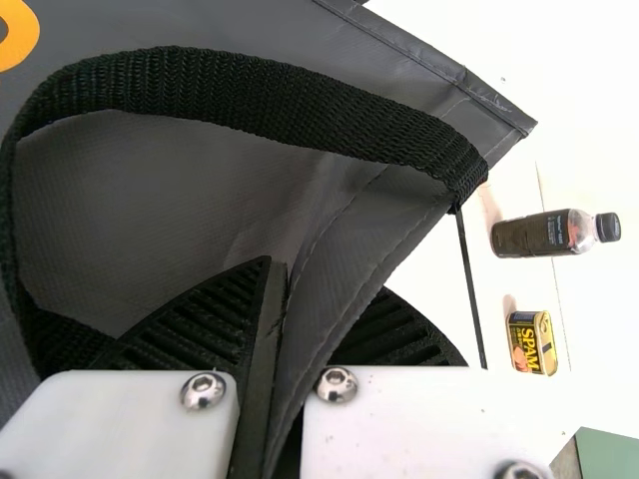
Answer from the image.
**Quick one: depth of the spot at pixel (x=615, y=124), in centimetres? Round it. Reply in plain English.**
The distance between the camera and the spot at pixel (x=615, y=124) comes out to 65 centimeters.

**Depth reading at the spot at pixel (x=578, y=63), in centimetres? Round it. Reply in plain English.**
In this image, the depth of the spot at pixel (x=578, y=63) is roughly 69 centimeters.

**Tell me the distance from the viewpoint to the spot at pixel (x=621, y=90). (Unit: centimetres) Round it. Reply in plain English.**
The distance from the camera to the spot at pixel (x=621, y=90) is 64 centimeters.

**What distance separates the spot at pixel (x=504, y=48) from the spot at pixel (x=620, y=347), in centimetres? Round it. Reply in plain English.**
The straight-line distance between the spot at pixel (x=504, y=48) and the spot at pixel (x=620, y=347) is 55 centimeters.

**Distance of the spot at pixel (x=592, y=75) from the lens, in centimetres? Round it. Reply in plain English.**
The spot at pixel (x=592, y=75) has a depth from the camera of 67 centimeters.

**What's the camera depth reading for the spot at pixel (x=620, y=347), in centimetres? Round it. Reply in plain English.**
Measured from the camera, the spot at pixel (x=620, y=347) is 68 centimeters away.

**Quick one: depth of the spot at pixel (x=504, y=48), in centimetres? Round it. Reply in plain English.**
Seen from the camera, the spot at pixel (x=504, y=48) lies at a depth of 64 centimeters.

